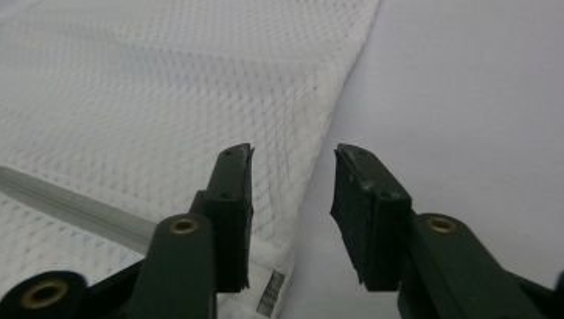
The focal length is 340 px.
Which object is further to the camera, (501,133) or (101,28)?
(101,28)

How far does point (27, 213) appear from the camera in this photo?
163 millimetres

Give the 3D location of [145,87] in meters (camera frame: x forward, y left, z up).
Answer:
(0.207, 0.085, 0.044)

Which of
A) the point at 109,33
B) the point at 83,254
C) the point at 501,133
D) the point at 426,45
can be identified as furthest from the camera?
the point at 109,33

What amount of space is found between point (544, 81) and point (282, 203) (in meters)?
0.15

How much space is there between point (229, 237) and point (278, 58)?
15.1 cm

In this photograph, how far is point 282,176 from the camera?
15.4cm

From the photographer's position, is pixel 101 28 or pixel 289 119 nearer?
pixel 289 119

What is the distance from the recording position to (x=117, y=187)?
161mm

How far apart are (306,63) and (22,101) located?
0.18 metres

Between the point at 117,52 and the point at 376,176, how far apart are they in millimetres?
211

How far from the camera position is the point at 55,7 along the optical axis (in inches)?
10.75

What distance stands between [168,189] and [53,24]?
0.20 meters

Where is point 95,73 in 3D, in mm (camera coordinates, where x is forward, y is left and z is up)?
(220, 124, 57)

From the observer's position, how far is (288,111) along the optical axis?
0.18 meters

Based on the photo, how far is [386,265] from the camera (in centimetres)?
7.7

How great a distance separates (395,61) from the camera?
0.19 meters

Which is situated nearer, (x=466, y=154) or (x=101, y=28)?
(x=466, y=154)

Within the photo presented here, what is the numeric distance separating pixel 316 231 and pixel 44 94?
0.650 ft

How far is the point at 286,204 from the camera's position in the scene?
0.14 meters

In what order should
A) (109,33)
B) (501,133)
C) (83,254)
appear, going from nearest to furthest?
(83,254)
(501,133)
(109,33)

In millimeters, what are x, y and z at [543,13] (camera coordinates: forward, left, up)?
(199, -152, 85)

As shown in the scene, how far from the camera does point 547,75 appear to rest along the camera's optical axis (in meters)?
0.17
